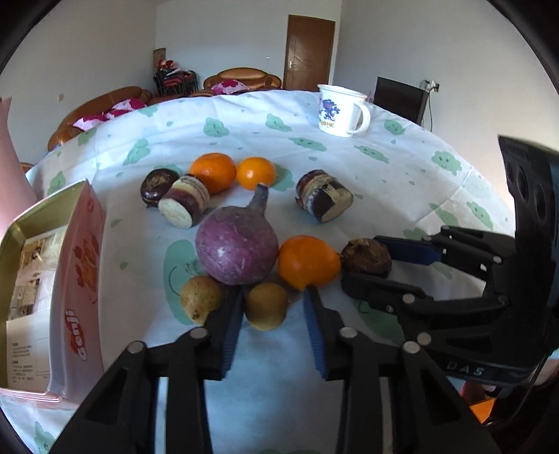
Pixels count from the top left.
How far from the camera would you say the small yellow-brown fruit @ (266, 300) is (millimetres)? Roughly 107 millimetres.
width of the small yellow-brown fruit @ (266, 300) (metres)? Just about 0.022 metres.
